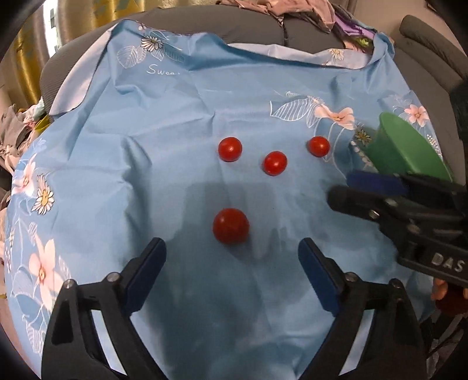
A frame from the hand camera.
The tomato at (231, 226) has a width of 3 centimeters.
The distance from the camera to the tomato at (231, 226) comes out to 14 centimeters.
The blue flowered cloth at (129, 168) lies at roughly 15 centimeters from the camera.
